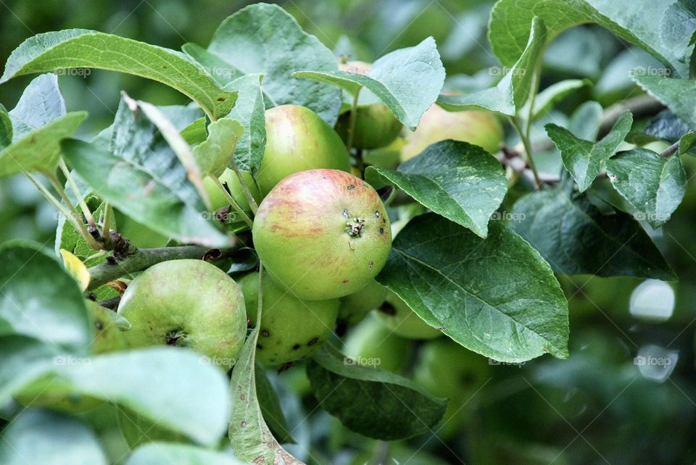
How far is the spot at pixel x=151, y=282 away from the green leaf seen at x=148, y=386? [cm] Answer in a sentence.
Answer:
The green leaf seen at x=148, y=386 lies at a distance from the spot at pixel x=151, y=282 of about 13.6 cm.
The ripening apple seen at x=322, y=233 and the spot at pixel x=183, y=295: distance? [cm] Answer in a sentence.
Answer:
In the real scene, the ripening apple seen at x=322, y=233 and the spot at pixel x=183, y=295 are separated by 6.9 cm, point to point.
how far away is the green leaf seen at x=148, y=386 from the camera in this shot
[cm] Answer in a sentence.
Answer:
The z-distance from the camera to the green leaf seen at x=148, y=386 is 37.1 cm.
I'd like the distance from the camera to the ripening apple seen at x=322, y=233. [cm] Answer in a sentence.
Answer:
The estimated depth of the ripening apple seen at x=322, y=233 from the camera is 50.8 cm.
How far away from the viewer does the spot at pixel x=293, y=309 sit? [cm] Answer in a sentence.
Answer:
Measured from the camera, the spot at pixel x=293, y=309 is 55.4 cm away.
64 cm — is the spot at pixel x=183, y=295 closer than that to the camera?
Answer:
yes
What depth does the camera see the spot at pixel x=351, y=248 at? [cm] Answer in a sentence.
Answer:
Along the camera's viewing axis, the spot at pixel x=351, y=248 is 51.1 cm out.
